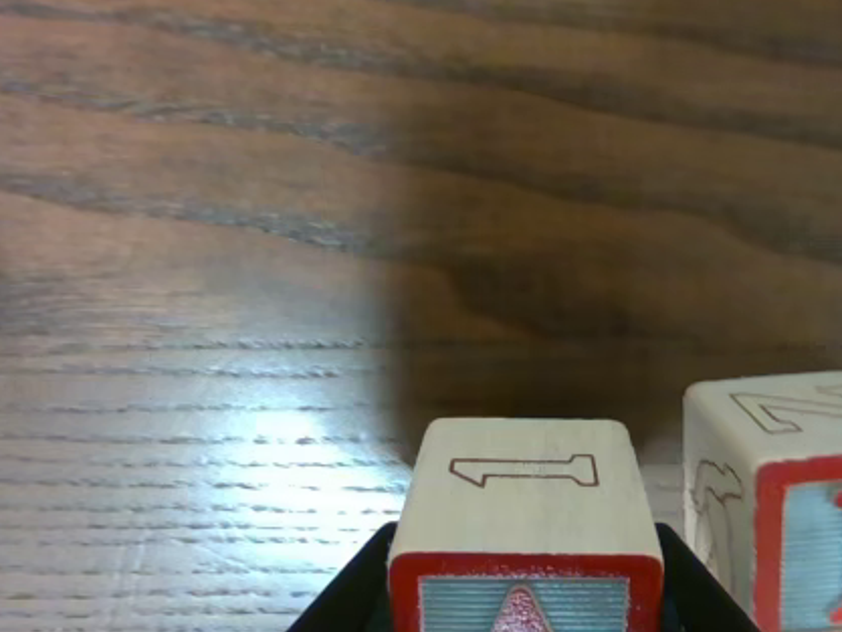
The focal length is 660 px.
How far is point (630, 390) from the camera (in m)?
0.109
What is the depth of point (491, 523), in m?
0.075
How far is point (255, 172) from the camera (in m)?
0.098
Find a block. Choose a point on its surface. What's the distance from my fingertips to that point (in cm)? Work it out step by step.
Where the fingertips would meet: pixel (513, 559), depth ~ 9.5 cm
Block: pixel (525, 556), depth ~ 7.1 cm
Forward = object depth - fingertip depth = 7.1 - 9.5 = -2.4 cm
Right of the fingertips ~ 0.2 cm
Down from the fingertips ~ -0.9 cm
Total distance = sqrt(forward**2 + right**2 + down**2) = sqrt((-2.4)**2 + 0.2**2 + (-0.9)**2) = 2.6 cm
